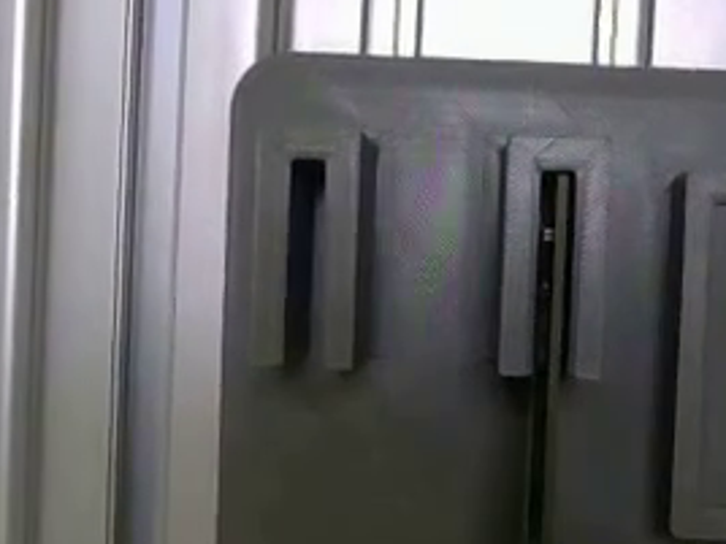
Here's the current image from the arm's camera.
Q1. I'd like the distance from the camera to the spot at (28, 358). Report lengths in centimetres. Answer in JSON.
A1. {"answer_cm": 18.9}

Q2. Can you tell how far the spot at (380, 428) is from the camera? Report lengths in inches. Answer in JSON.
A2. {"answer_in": 7.0}

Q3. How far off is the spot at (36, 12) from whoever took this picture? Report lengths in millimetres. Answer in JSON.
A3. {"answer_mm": 189}

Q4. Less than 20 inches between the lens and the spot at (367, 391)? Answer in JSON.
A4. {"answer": true}

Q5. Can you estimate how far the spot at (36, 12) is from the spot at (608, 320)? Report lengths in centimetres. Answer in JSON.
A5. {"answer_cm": 11.1}

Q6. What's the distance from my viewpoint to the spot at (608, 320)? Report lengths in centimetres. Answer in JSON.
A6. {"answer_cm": 17.3}

